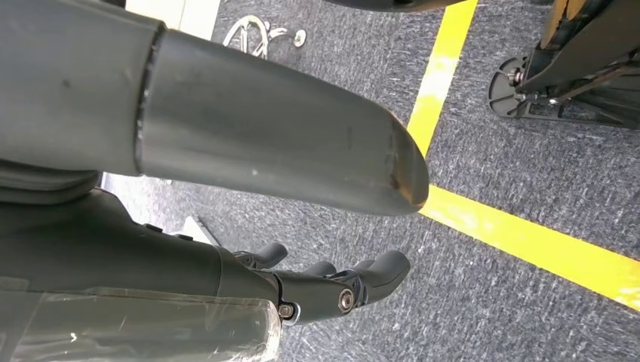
Of the spot at pixel <620, 258> and the spot at pixel <458, 313>, the one with the larger depth is the spot at pixel <458, 313>.
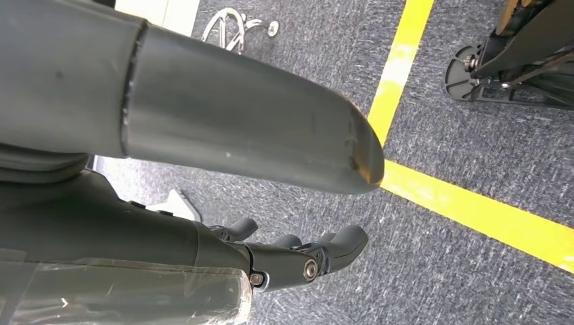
Of the spot at pixel <286, 55> and the spot at pixel <445, 220>, the one with the larger depth is the spot at pixel <286, 55>.
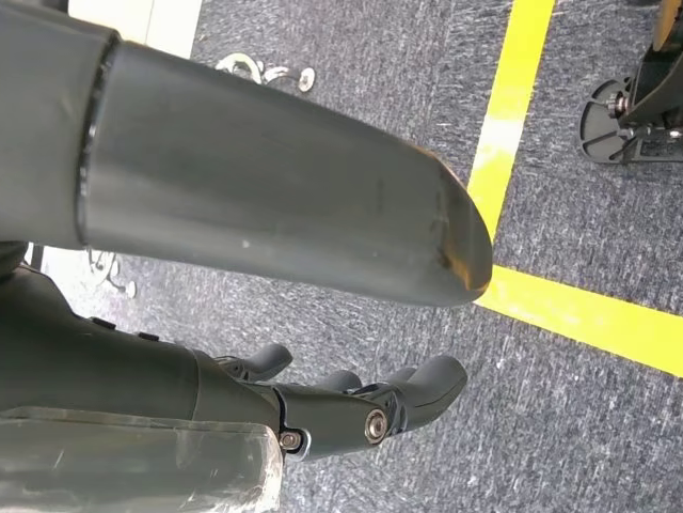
Of the spot at pixel <180, 291> and the spot at pixel <540, 472>, the one with the larger depth is the spot at pixel <180, 291>.
